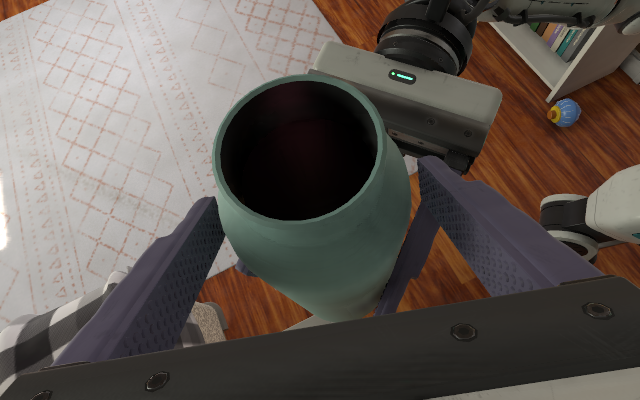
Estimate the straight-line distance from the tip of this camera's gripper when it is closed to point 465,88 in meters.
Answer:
0.124

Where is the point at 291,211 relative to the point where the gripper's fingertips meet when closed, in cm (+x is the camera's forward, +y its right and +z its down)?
(6.0, -2.0, 1.0)

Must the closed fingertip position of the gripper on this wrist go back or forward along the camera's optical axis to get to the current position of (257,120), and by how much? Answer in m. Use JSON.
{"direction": "back", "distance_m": 0.061}

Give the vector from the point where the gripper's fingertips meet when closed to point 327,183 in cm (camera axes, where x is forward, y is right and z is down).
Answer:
(4.5, 0.6, -0.9)

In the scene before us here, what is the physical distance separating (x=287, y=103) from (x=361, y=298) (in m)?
0.111

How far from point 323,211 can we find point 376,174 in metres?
0.184

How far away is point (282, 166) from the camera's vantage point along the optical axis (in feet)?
0.701

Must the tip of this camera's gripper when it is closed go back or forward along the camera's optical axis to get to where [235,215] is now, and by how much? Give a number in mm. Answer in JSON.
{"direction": "back", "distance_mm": 59}

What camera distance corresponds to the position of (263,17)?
5.897 ft

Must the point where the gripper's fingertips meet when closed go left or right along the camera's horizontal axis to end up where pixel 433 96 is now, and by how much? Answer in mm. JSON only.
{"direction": "right", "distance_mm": 75}

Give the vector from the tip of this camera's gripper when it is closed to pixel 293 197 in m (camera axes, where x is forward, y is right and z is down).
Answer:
(0.046, -0.017, 0.000)

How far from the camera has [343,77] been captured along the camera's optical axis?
0.263 metres

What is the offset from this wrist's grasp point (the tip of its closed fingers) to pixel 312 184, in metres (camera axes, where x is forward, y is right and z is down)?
(0.043, -0.004, -0.009)

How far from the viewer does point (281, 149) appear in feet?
0.653

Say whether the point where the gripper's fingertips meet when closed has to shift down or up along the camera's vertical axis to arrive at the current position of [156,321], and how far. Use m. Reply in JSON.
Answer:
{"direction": "down", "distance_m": 0.042}

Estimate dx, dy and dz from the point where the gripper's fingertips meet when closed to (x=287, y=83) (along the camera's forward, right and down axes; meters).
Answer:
(-0.071, -0.011, -0.041)

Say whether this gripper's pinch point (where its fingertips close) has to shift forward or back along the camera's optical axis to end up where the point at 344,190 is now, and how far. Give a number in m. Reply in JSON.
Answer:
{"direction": "forward", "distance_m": 0.053}

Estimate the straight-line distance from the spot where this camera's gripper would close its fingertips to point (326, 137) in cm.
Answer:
3.3

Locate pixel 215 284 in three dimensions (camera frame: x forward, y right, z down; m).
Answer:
(1.336, -0.372, 0.301)

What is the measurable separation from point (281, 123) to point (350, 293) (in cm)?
8.2
